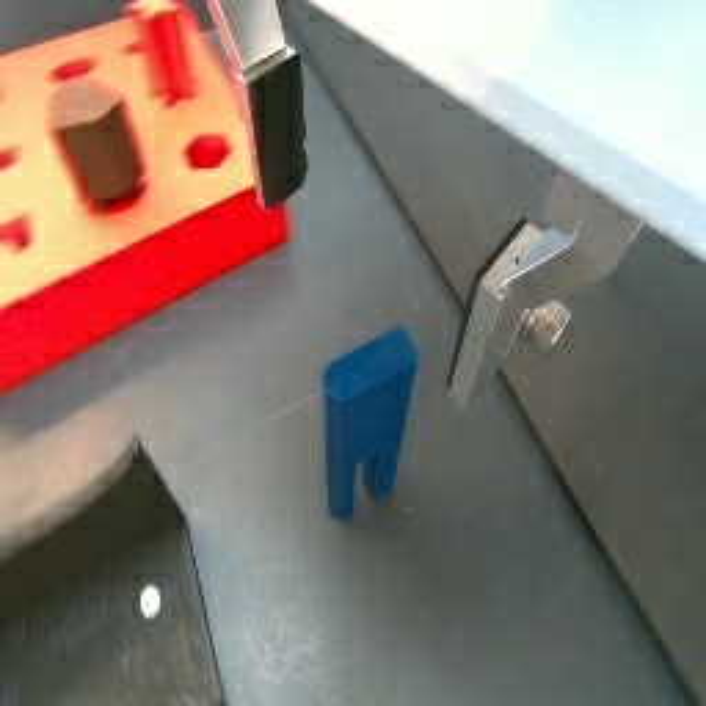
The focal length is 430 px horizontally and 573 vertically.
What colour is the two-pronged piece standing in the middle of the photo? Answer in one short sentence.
The two-pronged piece is blue.
Is the spot at column 321, row 533 less than 0.3 metres from the camera? (Y/N)
Y.
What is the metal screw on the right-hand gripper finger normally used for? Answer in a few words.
Fastening parts together
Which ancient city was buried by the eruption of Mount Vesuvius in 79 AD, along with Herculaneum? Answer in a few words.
Pompeii
Let me know the depth of the spot at column 456, row 431. Report lengths in meters. Round it.
Around 0.27 metres.
the depth at the board at column 122, row 263? Report lengths in meters. Round it.
Around 0.27 metres.
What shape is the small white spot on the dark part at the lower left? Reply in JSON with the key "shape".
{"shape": "oval"}
